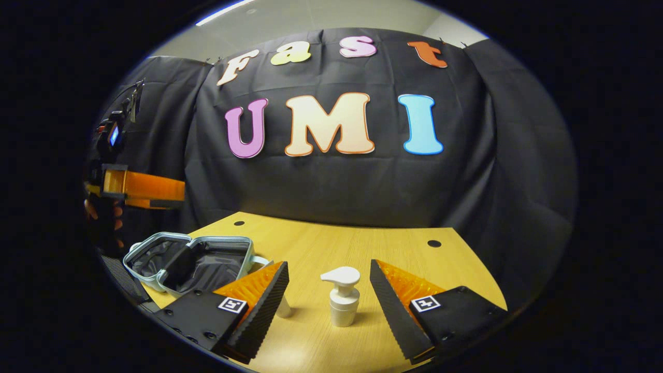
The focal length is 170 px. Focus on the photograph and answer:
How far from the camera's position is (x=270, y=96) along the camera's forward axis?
0.65 meters

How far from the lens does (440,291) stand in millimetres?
75

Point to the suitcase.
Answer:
(189, 261)

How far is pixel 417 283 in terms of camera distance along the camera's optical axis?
0.09 meters

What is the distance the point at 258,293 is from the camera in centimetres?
8.3

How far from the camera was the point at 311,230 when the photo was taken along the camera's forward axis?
2.250ft

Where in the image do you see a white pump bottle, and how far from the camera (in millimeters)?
(342, 295), 192 millimeters

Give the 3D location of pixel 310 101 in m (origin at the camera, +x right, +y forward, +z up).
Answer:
(-0.102, 0.638, 0.457)

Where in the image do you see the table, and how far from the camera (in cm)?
[362, 248], 54.2 cm

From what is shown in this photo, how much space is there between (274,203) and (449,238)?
0.82 meters

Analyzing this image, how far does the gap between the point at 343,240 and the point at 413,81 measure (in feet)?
2.85

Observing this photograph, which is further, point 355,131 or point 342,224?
point 342,224

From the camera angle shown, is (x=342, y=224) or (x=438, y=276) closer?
(x=438, y=276)

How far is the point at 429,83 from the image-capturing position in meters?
0.52

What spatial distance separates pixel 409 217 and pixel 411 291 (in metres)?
0.64

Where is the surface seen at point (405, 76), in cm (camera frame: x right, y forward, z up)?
(34.8, 54.5, 61.8)

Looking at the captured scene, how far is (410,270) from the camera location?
1.311 ft

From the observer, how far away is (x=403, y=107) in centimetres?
57.5

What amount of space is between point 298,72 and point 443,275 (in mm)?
1137
